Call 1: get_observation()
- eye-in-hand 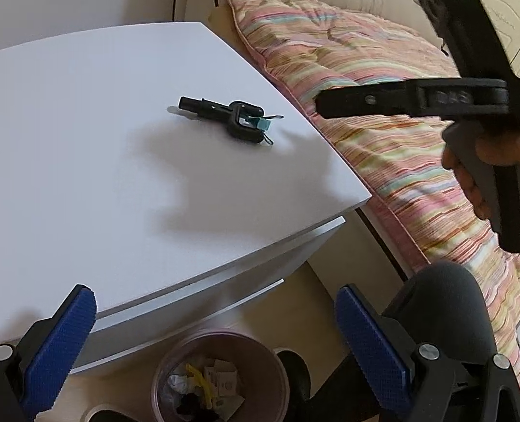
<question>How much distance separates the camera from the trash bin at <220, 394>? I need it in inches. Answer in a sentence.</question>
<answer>Seen from the camera, the trash bin at <220, 394> lies at a depth of 20.0 inches.</answer>
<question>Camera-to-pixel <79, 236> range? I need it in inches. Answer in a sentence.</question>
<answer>Looking through the camera, pixel <79, 236> is about 6.5 inches away.</answer>
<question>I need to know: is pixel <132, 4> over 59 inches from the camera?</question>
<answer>No</answer>
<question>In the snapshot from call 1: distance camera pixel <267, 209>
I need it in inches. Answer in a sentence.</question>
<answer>The distance between the lens and pixel <267, 209> is 9.2 inches.</answer>
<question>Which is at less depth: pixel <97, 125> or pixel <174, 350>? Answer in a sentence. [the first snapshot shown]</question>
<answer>Looking at pixel <97, 125> and pixel <174, 350>, the camera sits closer to pixel <97, 125>.</answer>
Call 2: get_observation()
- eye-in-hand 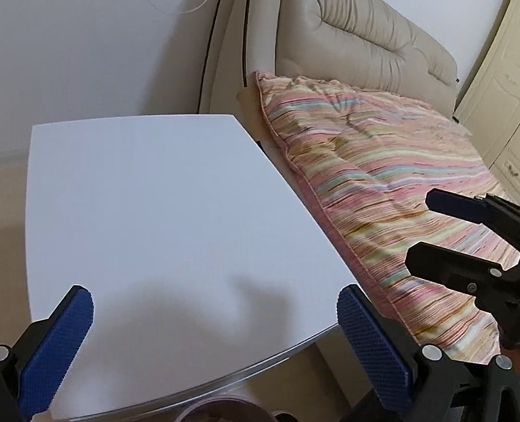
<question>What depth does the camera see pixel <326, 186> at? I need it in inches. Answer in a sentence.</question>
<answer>The range from the camera to pixel <326, 186> is 24.8 inches.</answer>
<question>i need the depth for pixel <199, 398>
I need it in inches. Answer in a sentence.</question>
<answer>Seen from the camera, pixel <199, 398> lies at a depth of 17.3 inches.</answer>
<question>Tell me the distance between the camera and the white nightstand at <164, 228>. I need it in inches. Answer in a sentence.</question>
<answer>Looking through the camera, the white nightstand at <164, 228> is about 11.9 inches away.</answer>
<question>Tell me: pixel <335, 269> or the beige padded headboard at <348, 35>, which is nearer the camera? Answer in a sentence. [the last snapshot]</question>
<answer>Of pixel <335, 269> and the beige padded headboard at <348, 35>, the camera is closer to pixel <335, 269>.</answer>
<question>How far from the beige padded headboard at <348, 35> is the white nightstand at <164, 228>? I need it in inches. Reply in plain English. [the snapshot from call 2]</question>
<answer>Straight-line distance, the white nightstand at <164, 228> to the beige padded headboard at <348, 35>: 35.9 inches.</answer>
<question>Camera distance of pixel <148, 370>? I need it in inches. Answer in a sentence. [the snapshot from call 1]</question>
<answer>By my estimate, pixel <148, 370> is 20.4 inches from the camera.</answer>
